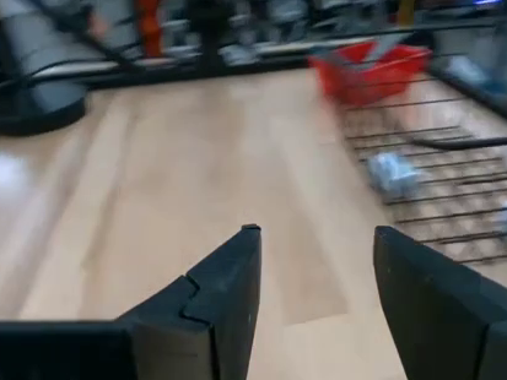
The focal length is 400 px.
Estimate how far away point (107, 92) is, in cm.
70.4
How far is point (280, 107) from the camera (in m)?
0.610
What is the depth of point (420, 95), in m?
0.626
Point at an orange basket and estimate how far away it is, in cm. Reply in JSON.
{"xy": [356, 86], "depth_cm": 58.0}
